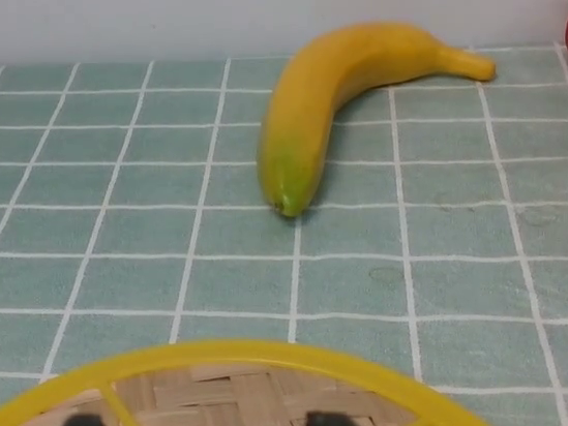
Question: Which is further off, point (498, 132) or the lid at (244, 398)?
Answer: Point (498, 132), it's more distant.

